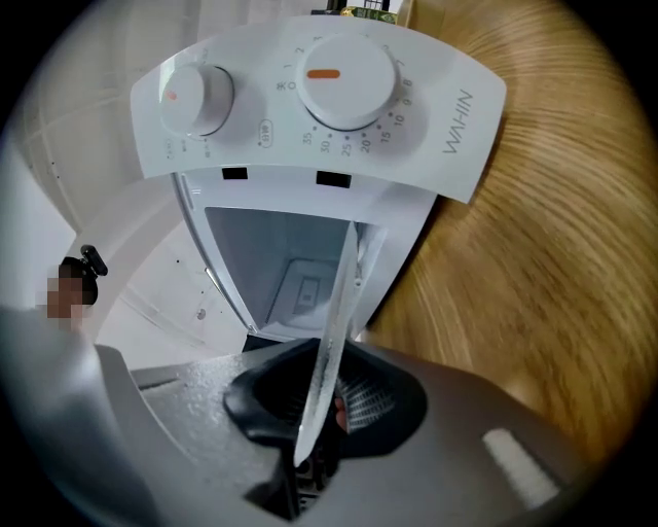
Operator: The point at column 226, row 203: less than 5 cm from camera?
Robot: No
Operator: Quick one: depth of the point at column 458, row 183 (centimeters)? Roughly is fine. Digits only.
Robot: 6
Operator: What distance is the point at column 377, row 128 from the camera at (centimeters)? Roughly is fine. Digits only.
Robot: 5
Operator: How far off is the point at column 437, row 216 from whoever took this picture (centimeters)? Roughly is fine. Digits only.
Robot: 11
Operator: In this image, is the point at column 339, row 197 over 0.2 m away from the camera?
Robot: No
